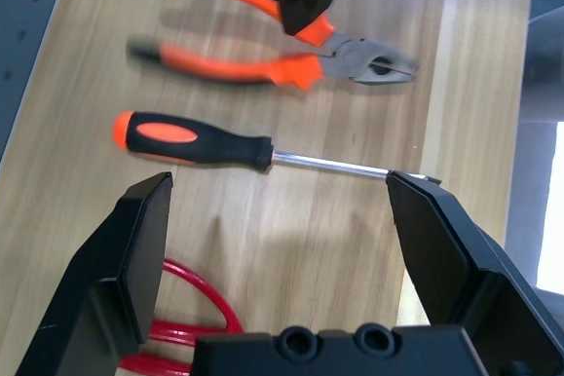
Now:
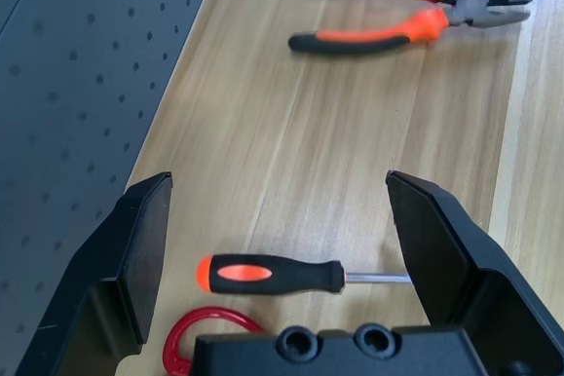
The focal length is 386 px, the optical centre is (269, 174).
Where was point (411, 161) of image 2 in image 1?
[342, 83]
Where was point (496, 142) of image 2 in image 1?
[425, 61]
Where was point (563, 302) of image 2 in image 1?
[483, 215]
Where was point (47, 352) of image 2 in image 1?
on the gripper
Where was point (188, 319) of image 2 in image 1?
hidden
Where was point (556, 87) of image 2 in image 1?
[482, 3]
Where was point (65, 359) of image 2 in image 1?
on the gripper
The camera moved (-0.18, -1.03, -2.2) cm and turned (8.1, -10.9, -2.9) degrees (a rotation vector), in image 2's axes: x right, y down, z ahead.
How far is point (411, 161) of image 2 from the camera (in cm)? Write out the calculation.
In image 1: (342, 83)
Lens distortion: small
With the camera's turn undone = (342, 83) rotated by (-8.1, 10.9, 2.9) degrees = (423, 142)
Disparity in y = 142 - 161 = -19 px
Pixels from centre = 142 - 174 = -32 px
Depth = (focal length * move down - pixels from centre * move ahead) / disparity = (386 * (-1.03) - (-32) * (-2.2)) / (-19) = (-397.58 - 70.4) / (-19) = -467.98 / (-19) = 24.6 cm
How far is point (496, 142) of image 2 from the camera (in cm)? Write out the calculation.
In image 1: (425, 61)
Lens distortion: small
With the camera's turn undone = (425, 61) rotated by (-8.1, 10.9, 2.9) degrees = (517, 120)
Disparity in y = 120 - 142 = -22 px
Pixels from centre = 120 - 174 = -54 px
Depth = (focal length * move down - pixels from centre * move ahead) / disparity = (386 * (-1.03) - (-54) * (-2.2)) / (-22) = (-397.58 - 118.8) / (-22) = -516.38 / (-22) = 23.5 cm
